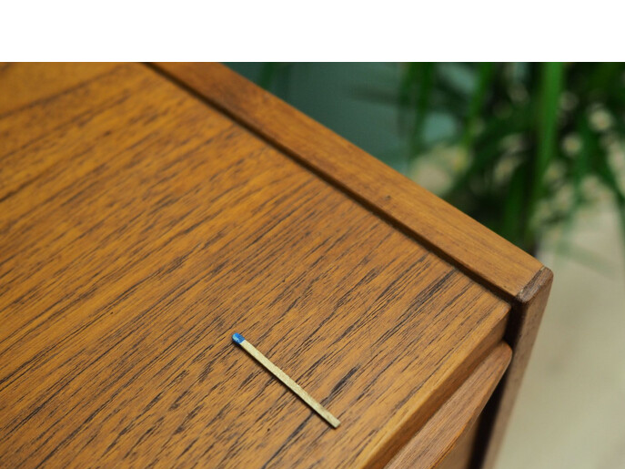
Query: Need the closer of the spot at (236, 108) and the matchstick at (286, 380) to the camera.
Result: the matchstick at (286, 380)
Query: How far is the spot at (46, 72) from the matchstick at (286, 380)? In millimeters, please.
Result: approx. 163 millimeters
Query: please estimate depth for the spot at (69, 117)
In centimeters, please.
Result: approx. 36.7 centimeters
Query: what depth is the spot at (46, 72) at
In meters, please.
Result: approx. 0.381 meters
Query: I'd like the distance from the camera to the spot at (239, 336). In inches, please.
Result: approx. 12.3 inches
